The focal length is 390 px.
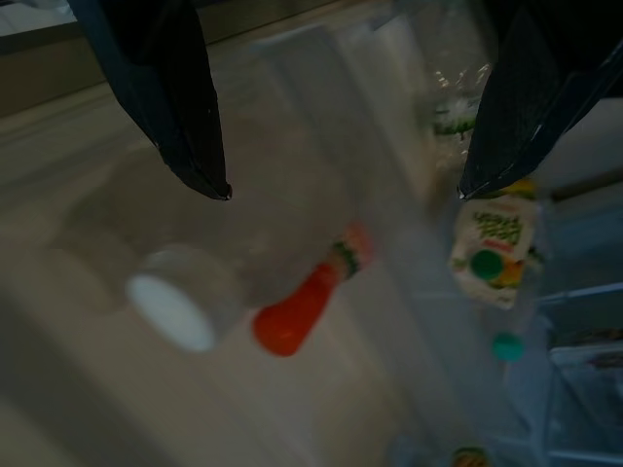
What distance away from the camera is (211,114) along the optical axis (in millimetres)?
94

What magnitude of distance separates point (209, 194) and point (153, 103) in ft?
0.116

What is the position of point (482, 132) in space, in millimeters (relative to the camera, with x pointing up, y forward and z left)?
(28, 100, -44)

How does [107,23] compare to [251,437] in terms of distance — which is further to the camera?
[251,437]

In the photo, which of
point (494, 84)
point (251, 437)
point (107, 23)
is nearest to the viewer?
point (107, 23)

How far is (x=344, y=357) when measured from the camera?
325 mm

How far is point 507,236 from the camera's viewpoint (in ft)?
1.296

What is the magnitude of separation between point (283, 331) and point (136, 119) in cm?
14.1

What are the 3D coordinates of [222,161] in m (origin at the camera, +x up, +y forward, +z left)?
(0.022, 0.107, 0.025)

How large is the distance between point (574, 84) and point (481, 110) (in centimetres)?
3.6

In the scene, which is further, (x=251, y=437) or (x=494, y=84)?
(x=251, y=437)

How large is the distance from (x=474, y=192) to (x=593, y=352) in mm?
644

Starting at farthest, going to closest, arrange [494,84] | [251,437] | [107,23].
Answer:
[251,437], [494,84], [107,23]

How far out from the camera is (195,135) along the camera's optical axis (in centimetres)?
8.2

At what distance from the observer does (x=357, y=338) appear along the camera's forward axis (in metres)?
0.339

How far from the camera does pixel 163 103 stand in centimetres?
6.9

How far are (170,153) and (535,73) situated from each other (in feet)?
0.245

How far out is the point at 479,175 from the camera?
0.102 metres

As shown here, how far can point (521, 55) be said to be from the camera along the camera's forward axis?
0.251ft

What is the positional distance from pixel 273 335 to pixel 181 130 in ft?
0.450

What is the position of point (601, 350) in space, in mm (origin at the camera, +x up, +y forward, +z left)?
(-169, 579, -439)

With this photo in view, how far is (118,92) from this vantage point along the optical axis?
0.070 metres
